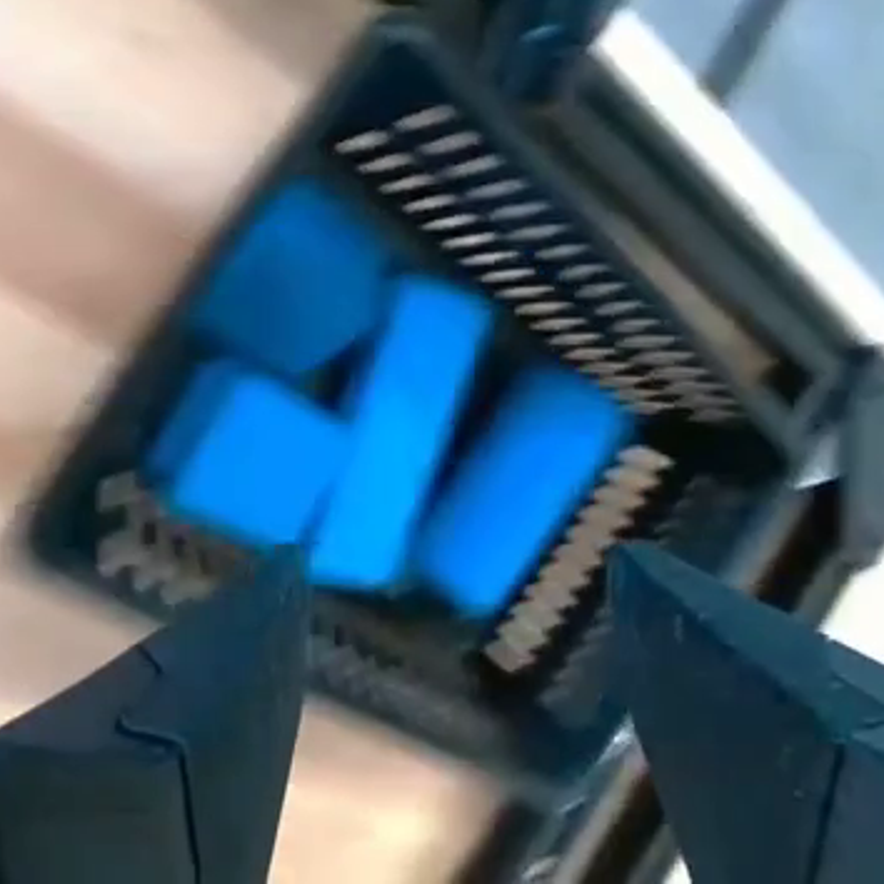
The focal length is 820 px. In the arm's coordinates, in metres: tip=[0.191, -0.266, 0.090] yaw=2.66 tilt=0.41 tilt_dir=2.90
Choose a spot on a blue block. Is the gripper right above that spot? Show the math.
Blue block: at (405, 400)
Spot straight below the gripper: (311, 443)
Gap right in the image: about 0.025 m
Gap up in the image: about 0.005 m
Image right, in the arm's axes = (cos(yaw), sin(yaw)) = (cos(2.66), sin(2.66)) = (-0.886, 0.463)
Image up, in the arm's axes = (-sin(yaw), cos(yaw)) = (-0.463, -0.886)
Move = gap right * image right + gap up * image up = 0.025 * (-0.886, 0.463) + 0.005 * (-0.463, -0.886) = (-0.024, 0.007) m
New position = tip + move = (0.191, -0.266) + (-0.024, 0.007) = (0.167, -0.259) m
Length of the move = sqrt((-0.024)^2 + 0.007^2) = 0.025 m
Lined up (within 0.02 m)? 0.025 >= 0.02, so no
